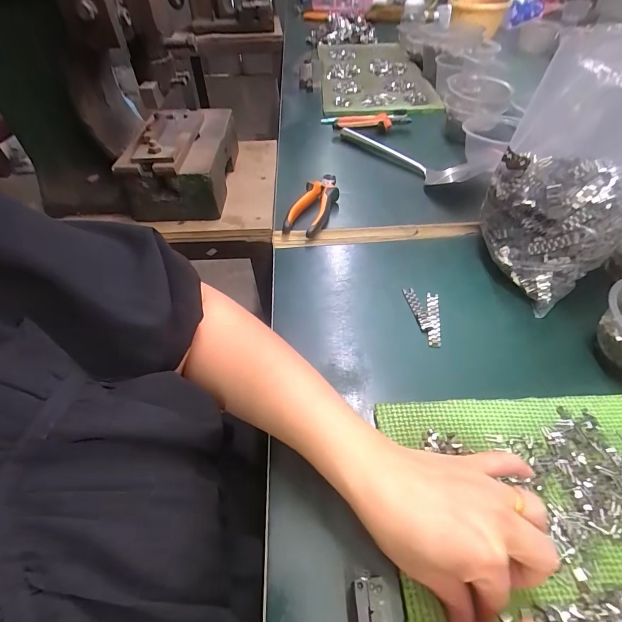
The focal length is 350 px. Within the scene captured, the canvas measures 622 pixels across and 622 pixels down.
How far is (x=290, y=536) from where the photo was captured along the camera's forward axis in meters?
0.268

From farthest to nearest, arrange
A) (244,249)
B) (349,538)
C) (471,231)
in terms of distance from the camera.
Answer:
1. (244,249)
2. (471,231)
3. (349,538)

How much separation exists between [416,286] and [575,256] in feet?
0.548

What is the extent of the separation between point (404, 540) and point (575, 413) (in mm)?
220

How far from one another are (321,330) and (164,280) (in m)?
0.187

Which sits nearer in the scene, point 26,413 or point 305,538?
point 26,413

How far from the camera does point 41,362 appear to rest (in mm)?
171

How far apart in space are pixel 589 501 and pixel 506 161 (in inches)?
13.07

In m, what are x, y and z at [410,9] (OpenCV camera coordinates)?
(0.365, -1.103, 1.285)

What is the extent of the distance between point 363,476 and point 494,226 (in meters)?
0.350

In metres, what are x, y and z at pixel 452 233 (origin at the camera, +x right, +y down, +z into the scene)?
(0.205, -0.112, 0.509)

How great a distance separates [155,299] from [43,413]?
0.101 meters

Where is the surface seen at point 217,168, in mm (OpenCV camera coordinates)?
(-152, -232, 574)

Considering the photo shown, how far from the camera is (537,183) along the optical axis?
0.381 meters

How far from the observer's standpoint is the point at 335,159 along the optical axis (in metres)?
0.755

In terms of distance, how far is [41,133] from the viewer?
0.524 m

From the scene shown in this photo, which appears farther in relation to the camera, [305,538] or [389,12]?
[389,12]

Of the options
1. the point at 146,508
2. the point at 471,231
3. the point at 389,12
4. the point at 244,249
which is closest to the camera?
the point at 146,508

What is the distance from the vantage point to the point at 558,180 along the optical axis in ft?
1.214

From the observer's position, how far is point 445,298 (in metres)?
0.424

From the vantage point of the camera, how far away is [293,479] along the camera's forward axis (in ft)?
0.933

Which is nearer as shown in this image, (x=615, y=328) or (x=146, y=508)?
(x=146, y=508)

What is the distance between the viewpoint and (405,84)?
2.944 ft
